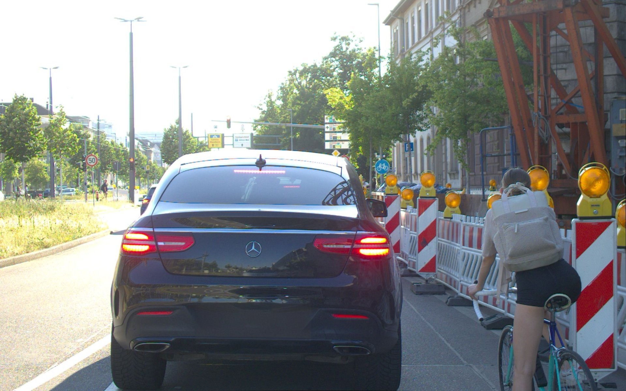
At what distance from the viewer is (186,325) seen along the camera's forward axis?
696 centimetres

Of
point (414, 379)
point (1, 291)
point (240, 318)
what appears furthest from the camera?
point (1, 291)

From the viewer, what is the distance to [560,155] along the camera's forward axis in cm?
1563

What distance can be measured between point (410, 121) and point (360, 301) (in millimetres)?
36323

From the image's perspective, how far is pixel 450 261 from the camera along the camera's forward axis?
15437mm

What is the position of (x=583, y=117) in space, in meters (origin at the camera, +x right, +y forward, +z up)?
(3.87, 15.85, 1.04)

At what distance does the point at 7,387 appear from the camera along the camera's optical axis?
8120 mm

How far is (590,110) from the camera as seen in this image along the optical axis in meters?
15.8

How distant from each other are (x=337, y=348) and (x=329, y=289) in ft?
1.21

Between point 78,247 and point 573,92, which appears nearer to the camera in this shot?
point 573,92

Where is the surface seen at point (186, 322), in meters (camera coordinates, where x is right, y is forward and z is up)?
(-0.78, 7.03, -0.82)

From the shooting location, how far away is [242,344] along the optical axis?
6979 mm

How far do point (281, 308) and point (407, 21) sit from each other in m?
65.3

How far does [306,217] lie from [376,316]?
762 mm

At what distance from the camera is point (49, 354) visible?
378 inches

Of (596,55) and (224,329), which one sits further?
(596,55)

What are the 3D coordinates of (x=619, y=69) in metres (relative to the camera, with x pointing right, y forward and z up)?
(4.71, 17.04, 1.84)

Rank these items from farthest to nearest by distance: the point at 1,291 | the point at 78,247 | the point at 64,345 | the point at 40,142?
the point at 40,142
the point at 78,247
the point at 1,291
the point at 64,345

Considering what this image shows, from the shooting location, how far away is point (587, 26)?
14565 millimetres

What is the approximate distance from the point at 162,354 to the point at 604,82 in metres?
9.87

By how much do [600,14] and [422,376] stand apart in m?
7.80

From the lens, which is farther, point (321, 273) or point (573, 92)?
point (573, 92)

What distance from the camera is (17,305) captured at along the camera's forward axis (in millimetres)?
13195
